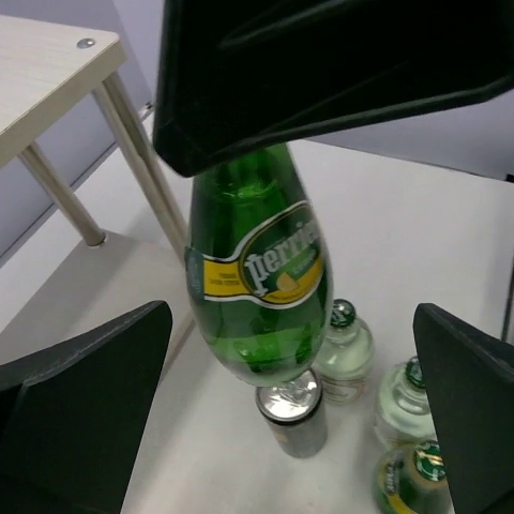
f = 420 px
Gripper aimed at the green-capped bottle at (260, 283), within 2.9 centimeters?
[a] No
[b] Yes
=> [b] Yes
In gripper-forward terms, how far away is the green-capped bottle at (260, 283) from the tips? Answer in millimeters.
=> 5 millimeters
